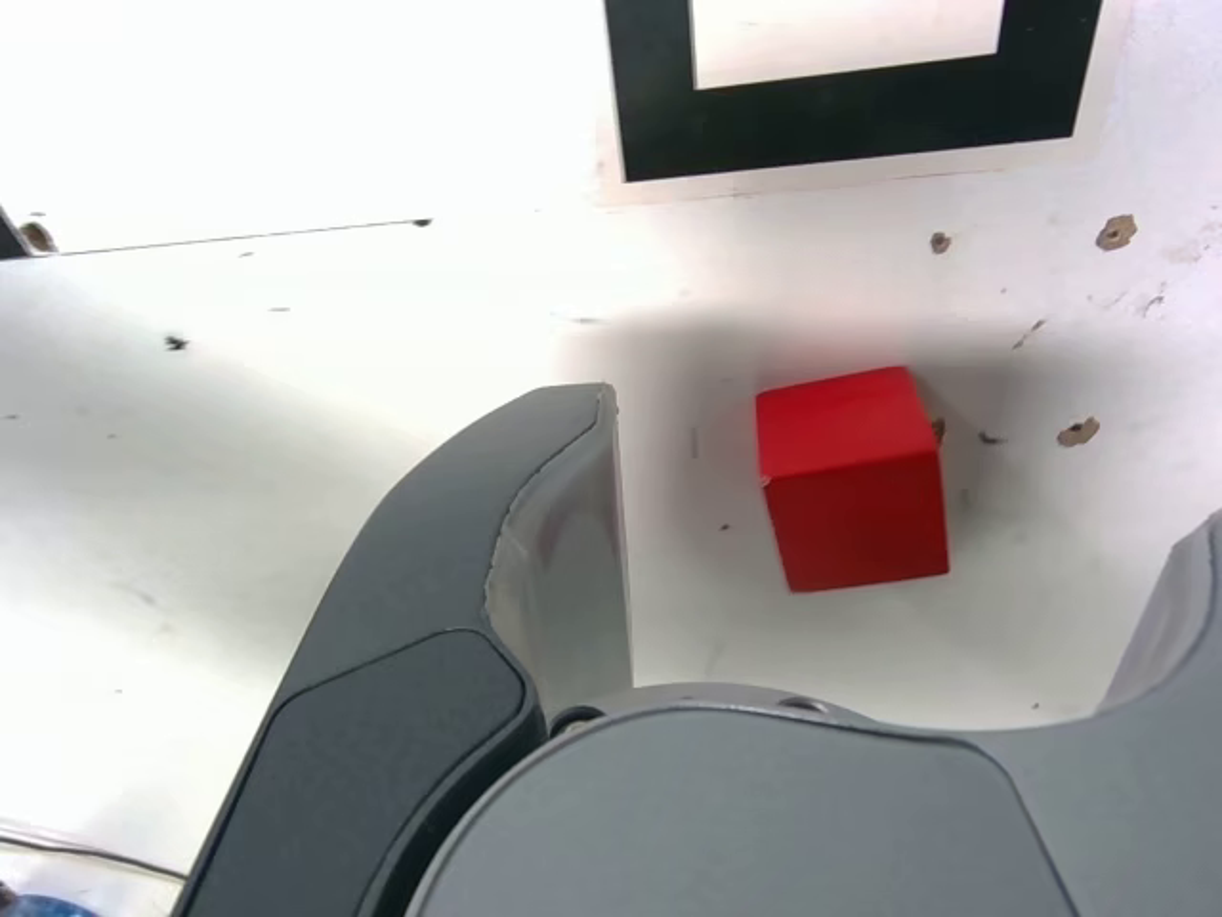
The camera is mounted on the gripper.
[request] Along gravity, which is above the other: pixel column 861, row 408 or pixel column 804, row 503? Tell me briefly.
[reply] It's pixel column 804, row 503.
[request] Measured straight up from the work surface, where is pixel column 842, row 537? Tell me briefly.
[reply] Its height is 40 millimetres.
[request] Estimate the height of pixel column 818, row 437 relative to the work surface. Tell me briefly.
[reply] Its height is 26 millimetres.
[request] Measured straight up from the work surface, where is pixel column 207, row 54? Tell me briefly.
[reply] It's 0 millimetres up.
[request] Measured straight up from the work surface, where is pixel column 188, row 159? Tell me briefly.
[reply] It's 0 millimetres up.
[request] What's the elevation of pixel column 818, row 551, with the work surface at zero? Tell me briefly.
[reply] It's 40 millimetres up.
